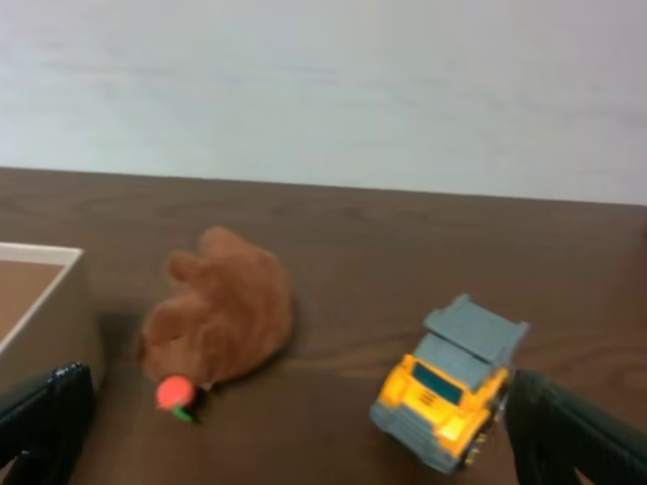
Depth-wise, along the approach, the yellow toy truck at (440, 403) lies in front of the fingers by 5 in.
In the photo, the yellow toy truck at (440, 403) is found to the right of the gripper.
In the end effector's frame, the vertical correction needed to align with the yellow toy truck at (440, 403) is 5 in down.
